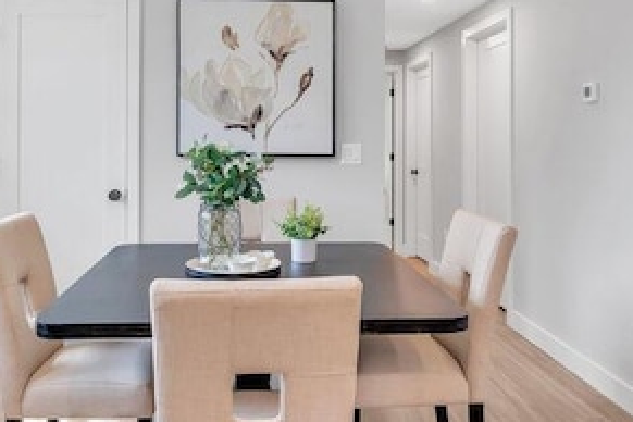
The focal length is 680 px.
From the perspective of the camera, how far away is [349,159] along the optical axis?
12.3ft

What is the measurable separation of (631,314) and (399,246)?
14.3ft

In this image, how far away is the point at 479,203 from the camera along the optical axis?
5.12 meters

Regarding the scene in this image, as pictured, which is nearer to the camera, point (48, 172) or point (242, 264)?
point (242, 264)

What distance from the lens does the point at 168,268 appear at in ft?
7.78

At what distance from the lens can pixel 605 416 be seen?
3.13 m

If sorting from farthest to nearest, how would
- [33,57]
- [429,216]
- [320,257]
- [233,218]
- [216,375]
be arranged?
[429,216] > [33,57] > [320,257] > [233,218] > [216,375]

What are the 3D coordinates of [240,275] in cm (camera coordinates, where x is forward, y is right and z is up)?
(211, -24, -19)

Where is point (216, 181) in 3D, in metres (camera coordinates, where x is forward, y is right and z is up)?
(2.06, -0.31, 0.09)

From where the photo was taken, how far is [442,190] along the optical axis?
6.08 meters

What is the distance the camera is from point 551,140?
3.90 metres

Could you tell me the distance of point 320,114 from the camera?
3634mm

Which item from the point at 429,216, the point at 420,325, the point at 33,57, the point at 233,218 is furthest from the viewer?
the point at 429,216

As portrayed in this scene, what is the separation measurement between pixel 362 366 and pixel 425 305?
403mm

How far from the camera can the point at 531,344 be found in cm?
419

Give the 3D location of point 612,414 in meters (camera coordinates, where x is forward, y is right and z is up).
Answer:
(3.16, 1.30, -0.89)

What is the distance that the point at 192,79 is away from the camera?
3.54 meters

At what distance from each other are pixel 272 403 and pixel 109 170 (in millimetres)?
2075

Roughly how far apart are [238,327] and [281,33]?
249cm

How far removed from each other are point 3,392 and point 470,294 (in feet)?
4.90

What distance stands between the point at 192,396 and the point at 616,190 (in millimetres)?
2512

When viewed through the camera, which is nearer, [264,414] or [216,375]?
[216,375]

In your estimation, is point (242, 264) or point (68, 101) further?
point (68, 101)
